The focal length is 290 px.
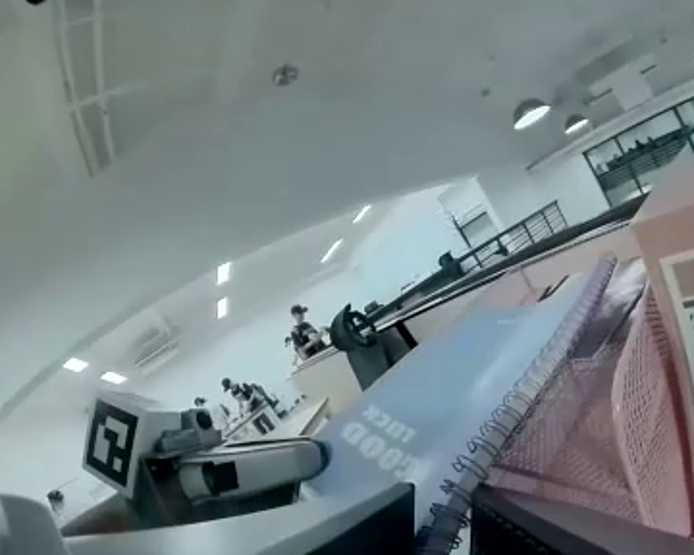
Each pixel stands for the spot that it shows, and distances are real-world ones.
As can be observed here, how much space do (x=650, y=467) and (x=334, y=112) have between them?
3668 mm

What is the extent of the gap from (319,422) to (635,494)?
185.2 cm

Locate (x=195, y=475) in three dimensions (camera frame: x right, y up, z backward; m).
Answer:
(-0.117, -0.130, -0.180)

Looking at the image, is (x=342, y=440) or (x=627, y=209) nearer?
(x=342, y=440)

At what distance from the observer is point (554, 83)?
3881 mm

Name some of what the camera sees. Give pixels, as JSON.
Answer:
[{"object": "wire spiral", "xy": [490, 422]}]

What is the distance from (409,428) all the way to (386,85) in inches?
157.30

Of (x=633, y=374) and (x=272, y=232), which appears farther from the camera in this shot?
(x=272, y=232)

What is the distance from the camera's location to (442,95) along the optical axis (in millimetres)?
3696

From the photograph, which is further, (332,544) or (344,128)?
(344,128)

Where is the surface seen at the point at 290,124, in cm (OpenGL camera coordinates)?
(-62.0, 152.9, -299.9)

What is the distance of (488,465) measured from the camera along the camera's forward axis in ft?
0.277

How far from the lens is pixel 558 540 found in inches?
1.47

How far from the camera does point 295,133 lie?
3.027 m

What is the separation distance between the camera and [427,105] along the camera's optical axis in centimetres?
369.5

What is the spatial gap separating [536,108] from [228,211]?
356.3cm

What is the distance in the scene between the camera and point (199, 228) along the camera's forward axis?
2582 mm

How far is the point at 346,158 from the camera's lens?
10.850 ft
